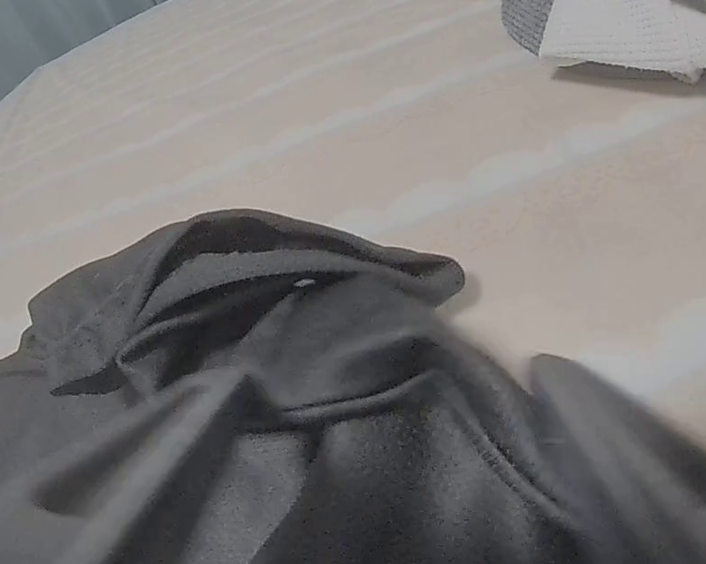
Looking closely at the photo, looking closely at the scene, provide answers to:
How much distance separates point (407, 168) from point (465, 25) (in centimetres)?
12.1

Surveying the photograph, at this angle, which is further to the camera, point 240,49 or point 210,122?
point 240,49

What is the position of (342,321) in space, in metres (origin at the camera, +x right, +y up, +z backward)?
(-0.002, -0.007, -0.088)

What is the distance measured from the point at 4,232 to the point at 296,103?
0.238 metres

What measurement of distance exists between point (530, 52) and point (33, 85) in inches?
42.04

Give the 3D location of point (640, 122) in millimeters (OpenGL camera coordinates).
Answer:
(98, 48, -136)

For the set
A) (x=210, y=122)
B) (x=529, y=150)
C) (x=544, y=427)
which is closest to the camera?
(x=544, y=427)

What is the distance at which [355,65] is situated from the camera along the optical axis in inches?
9.74

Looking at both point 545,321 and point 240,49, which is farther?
point 240,49

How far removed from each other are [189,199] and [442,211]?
0.131m

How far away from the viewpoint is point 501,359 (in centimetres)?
9.6

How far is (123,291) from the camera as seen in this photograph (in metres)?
0.099

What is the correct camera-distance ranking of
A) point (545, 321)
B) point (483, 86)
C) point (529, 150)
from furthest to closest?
point (483, 86) → point (529, 150) → point (545, 321)

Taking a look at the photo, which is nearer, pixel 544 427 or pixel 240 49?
pixel 544 427

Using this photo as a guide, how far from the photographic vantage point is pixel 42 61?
1.329 meters

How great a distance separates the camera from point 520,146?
0.155 meters

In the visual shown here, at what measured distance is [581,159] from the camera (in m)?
0.139

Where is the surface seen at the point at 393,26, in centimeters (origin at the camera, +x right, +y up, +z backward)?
(2.6, 15.9, -26.6)

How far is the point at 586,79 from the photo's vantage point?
16.1 cm

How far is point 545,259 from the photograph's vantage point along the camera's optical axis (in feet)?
0.408

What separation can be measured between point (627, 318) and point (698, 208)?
1.58 inches

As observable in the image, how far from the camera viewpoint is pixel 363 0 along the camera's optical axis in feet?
1.077

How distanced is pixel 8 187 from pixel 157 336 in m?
0.403
